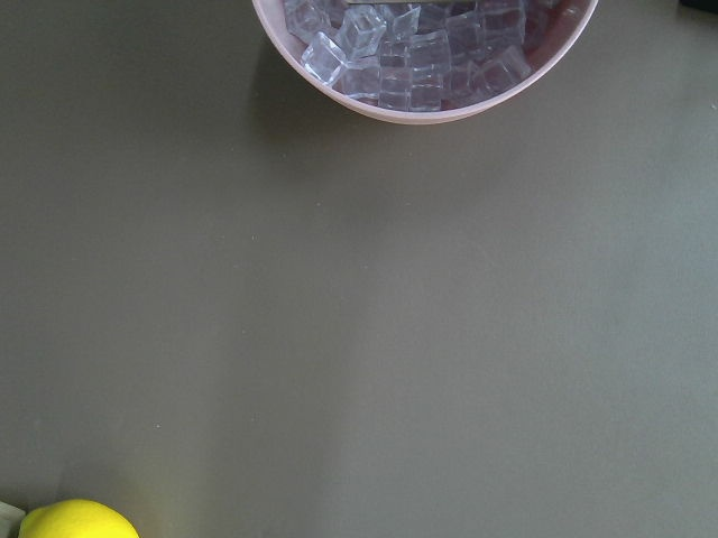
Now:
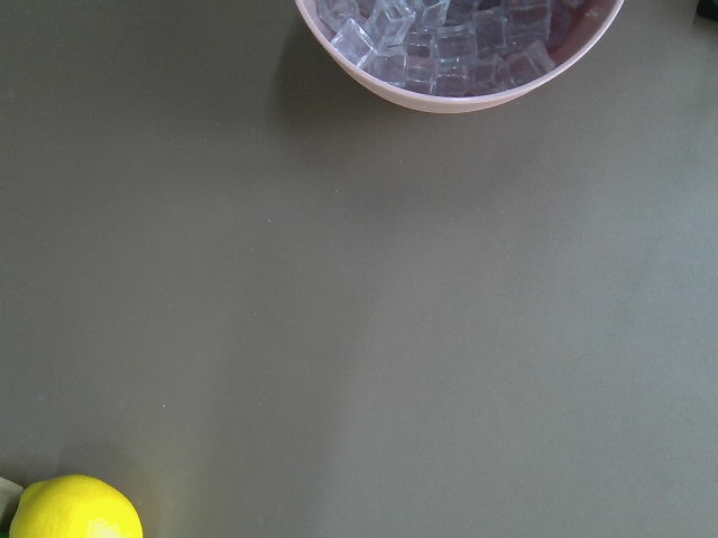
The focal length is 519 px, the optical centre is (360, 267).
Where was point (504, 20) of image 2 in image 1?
[477, 26]
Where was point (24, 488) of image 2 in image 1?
[25, 513]
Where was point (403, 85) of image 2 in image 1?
[377, 97]
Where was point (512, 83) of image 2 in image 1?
[488, 90]
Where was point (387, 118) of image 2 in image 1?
[366, 127]
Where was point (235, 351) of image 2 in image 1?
[225, 370]
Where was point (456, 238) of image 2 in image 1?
[441, 246]
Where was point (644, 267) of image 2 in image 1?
[633, 267]
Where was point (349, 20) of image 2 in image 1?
[318, 34]
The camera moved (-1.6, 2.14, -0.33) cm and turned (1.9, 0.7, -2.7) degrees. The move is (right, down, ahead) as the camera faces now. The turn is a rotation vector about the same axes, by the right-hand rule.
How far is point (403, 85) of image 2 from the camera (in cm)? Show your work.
Same point in image 1: (377, 97)
Lens distortion: small
Without the rotation = (377, 97) rotated by (-1.9, -0.7, 2.7) degrees = (378, 117)
Shift in y = 117 - 85 = 32 px
Pixels from centre = 117 - 267 = -150 px
Depth = (focal length * move down - pixels from centre * move ahead) / shift = (519 * 2.14 - (-150) * (-0.33)) / 32 = (1110.66 - 49.5) / 32 = 1061.16 / 32 = 33.2 cm
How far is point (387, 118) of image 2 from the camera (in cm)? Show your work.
Same point in image 1: (366, 127)
Lens distortion: small
Without the rotation = (366, 127) rotated by (-1.9, -0.7, 2.7) degrees = (366, 146)
Shift in y = 146 - 118 = 28 px
Pixels from centre = 146 - 267 = -121 px
Depth = (focal length * move down - pixels from centre * move ahead) / shift = (519 * 2.14 - (-121) * (-0.33)) / 28 = (1110.66 - 39.93) / 28 = 1070.73 / 28 = 38.2 cm
